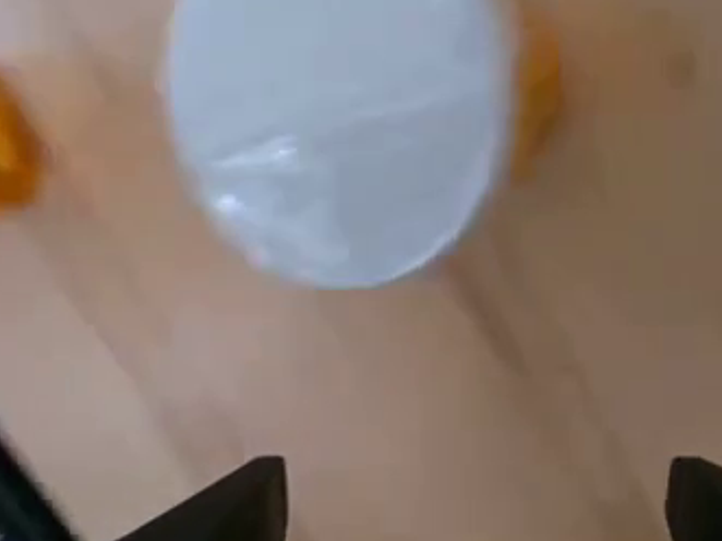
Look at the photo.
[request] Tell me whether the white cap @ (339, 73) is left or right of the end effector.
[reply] left
